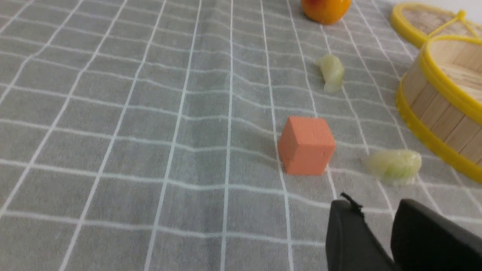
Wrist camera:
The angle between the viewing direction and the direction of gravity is 48°.
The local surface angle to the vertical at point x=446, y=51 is 24°.
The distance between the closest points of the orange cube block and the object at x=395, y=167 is 5.1 centimeters.
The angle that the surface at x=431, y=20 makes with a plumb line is 76°.
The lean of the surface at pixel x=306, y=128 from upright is 89°.
